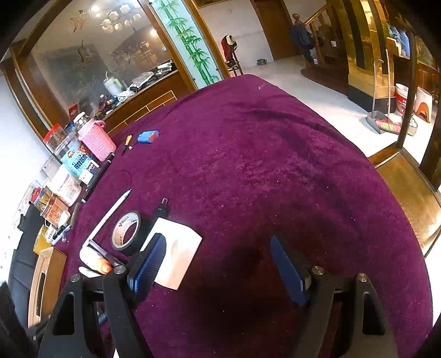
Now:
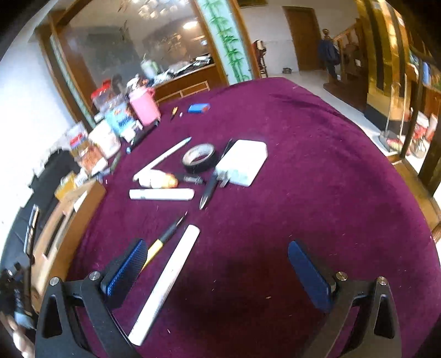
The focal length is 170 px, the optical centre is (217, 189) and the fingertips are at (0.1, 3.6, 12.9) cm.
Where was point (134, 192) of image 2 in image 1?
[81, 268]
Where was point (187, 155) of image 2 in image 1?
[116, 230]
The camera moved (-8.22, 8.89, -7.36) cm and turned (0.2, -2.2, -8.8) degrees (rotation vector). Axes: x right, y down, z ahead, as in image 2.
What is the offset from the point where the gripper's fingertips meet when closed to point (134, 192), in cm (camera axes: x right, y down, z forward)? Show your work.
In image 1: (81, 268)
Lens distortion: too large to triangulate
Depth by eye ≈ 26.2 cm
Right of the camera ≈ -14.1 cm
Down from the camera ≈ 0.4 cm
Offset = (right, down, depth) - fingertips = (-14.1, 0.4, 26.2) - (0.1, 3.6, 12.9) = (-14.2, -3.2, 13.3) cm
Would the fingertips close on that exact spot? no
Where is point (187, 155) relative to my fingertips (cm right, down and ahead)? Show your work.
In image 1: (116, 230)
Lens distortion: too large to triangulate
Depth by eye ≈ 27.3 cm
Right of the camera ≈ -5.1 cm
Down from the camera ≈ -5.7 cm
Offset = (right, down, depth) - fingertips = (-5.1, -5.7, 27.3) - (0.1, 3.6, 12.9) = (-5.2, -9.3, 14.4) cm
Would the fingertips close on that exact spot? no
